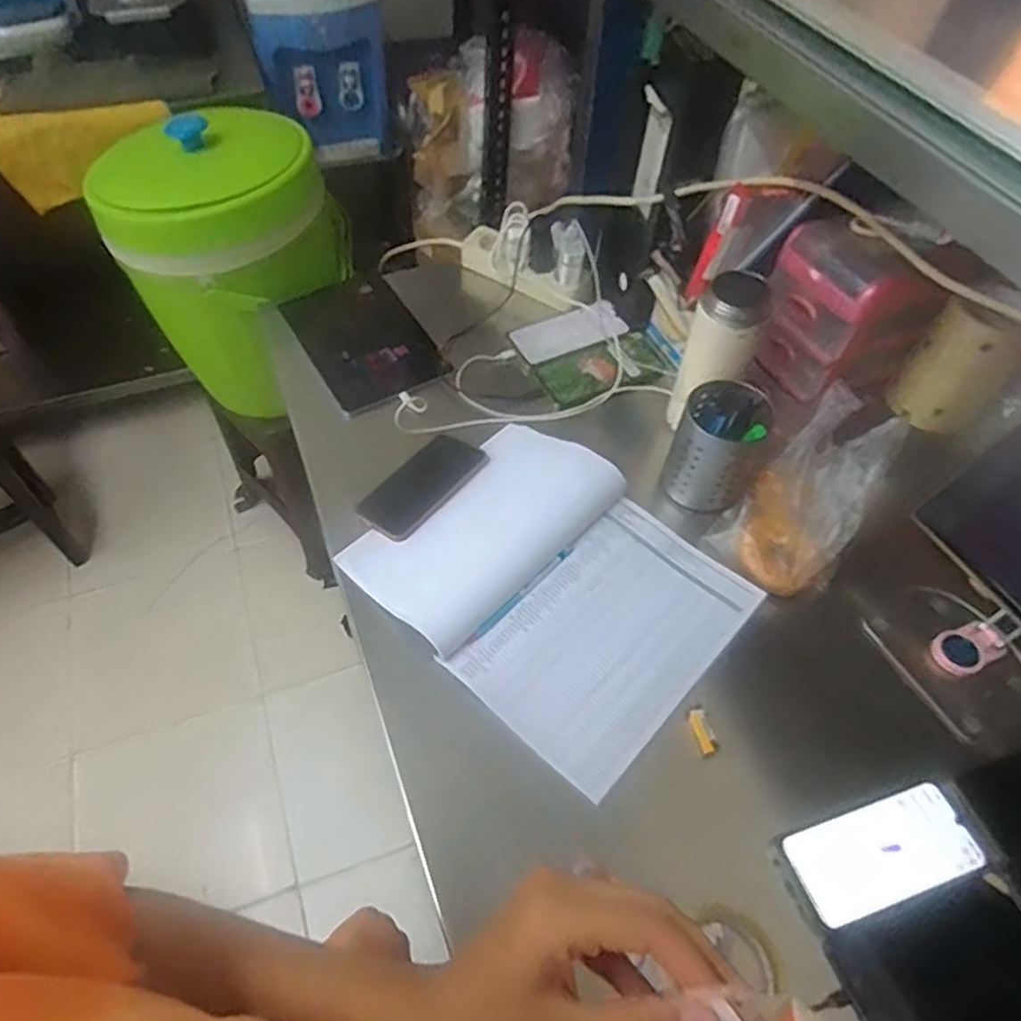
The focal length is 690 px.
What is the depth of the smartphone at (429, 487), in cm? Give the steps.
Opposite edges: (373, 529), (468, 442)
Physical size across the view ~ 15.3 cm
Apparent size = sqrt((468 - 373)**2 + (529 - 442)**2) = 129 px
Distance from the camera = focal length * physical size / apparent size = 690 * 15.3 / 129 = 81.8 cm
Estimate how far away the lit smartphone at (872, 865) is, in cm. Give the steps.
Opposite edges: (802, 890), (965, 822)
Physical size across the view ~ 15.4 cm
Apparent size = sqrt((965 - 802)**2 + (890 - 822)**2) = 177 px
Distance from the camera = focal length * physical size / apparent size = 690 * 15.4 / 177 = 60.0 cm
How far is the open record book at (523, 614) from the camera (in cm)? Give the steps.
Opposite edges: (370, 529), (638, 756)
Physical size across the view ~ 38.2 cm
Apparent size = sqrt((638 - 370)**2 + (756 - 529)**2) = 351 px
Distance from the camera = focal length * physical size / apparent size = 690 * 38.2 / 351 = 75.1 cm
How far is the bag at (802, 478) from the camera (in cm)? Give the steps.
Opposite edges: (896, 416), (761, 589)
Physical size across the view ~ 23.6 cm
Apparent size = sqrt((896 - 761)**2 + (589 - 416)**2) = 219 px
Distance from the camera = focal length * physical size / apparent size = 690 * 23.6 / 219 = 74.4 cm
